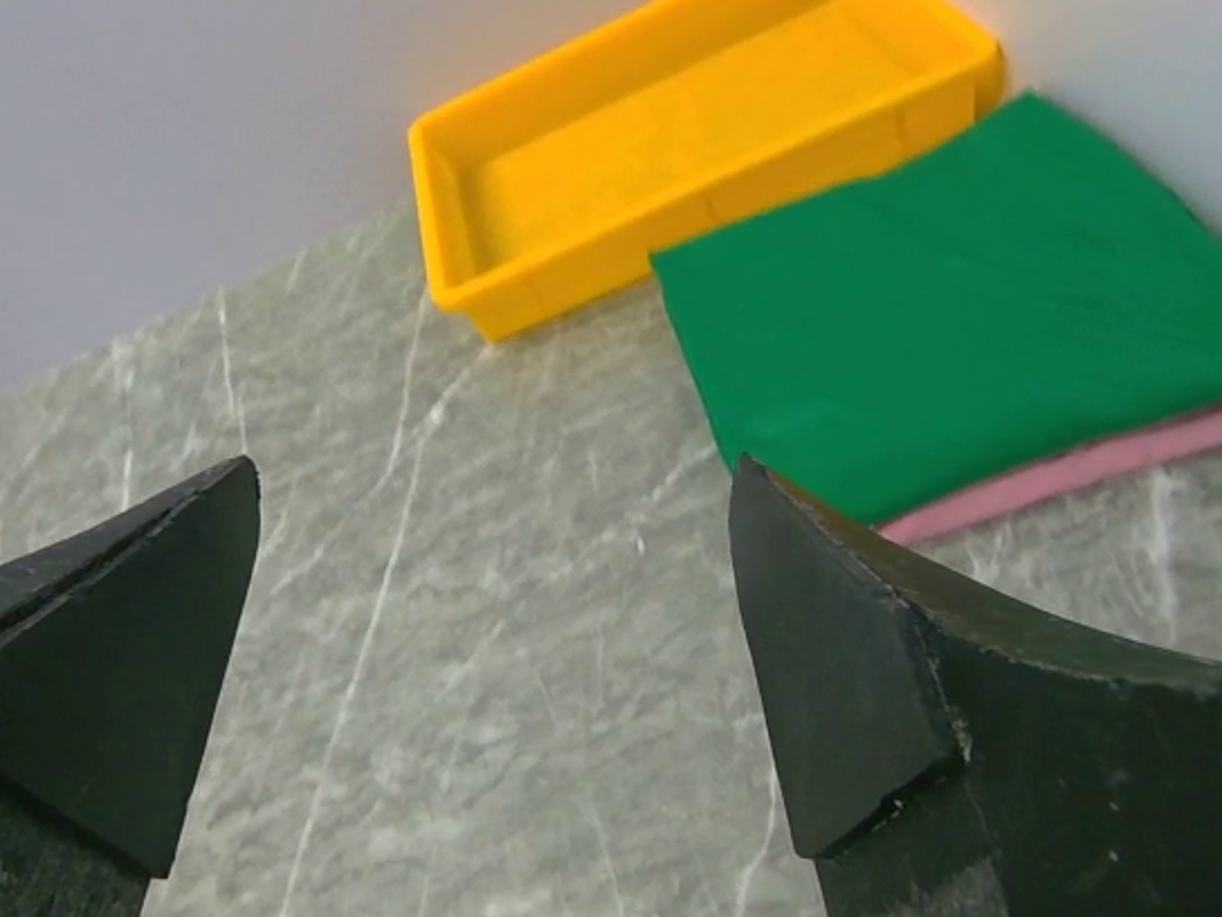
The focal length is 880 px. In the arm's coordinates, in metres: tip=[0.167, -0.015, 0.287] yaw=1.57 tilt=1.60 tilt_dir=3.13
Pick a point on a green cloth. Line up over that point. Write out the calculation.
Green cloth: at (940, 322)
Spot straight below the gripper: (811, 860)
Offset right in the image ≈ 0.114 m
Offset up in the image ≈ 0.219 m
Image right, in the arm's axes = (cos(yaw), sin(yaw)) = (cos(1.57), sin(1.57)) = (0.001, 1.000)
Image up, in the arm's axes = (-sin(yaw), cos(yaw)) = (-1.000, 0.001)
Move = offset right × image right + offset up × image up = 0.114 × (0.001, 1.000) + 0.219 × (-1.000, 0.001) = (-0.219, 0.114) m
Goal = tip + move = (0.167, -0.015) + (-0.219, 0.114) = (-0.052, 0.099) m
Distance to move = √((-0.219)² + 0.114²) = 0.247 m
Already lined up (within 0.02 m)? 0.247 ≥ 0.02, so no
